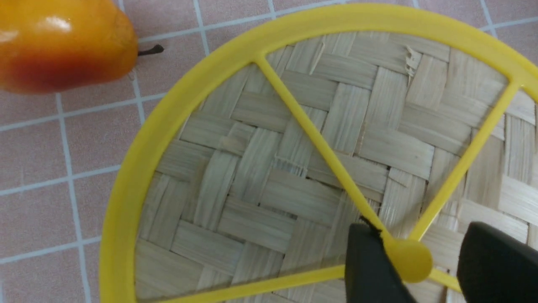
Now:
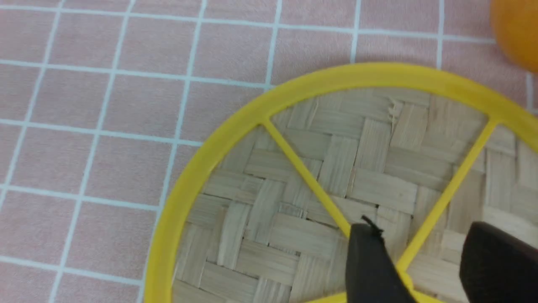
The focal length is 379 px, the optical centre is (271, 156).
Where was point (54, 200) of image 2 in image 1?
out of view
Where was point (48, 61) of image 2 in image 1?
out of view
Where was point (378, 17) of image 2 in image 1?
out of view
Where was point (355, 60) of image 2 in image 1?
out of view
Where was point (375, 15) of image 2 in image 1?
out of view
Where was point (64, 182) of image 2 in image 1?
out of view
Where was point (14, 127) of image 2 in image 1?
out of view
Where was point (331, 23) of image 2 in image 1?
out of view
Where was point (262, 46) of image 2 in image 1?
out of view
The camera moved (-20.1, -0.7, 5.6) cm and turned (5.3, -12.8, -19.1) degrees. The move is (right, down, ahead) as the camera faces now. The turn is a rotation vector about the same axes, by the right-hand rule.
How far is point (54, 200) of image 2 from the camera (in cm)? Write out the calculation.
Same point in image 1: out of view, so can't triangulate
Depth by eye ≈ 23.6 cm
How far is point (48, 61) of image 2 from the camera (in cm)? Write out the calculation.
Same point in image 1: out of view, so can't triangulate
Depth by eye ≈ 26.5 cm
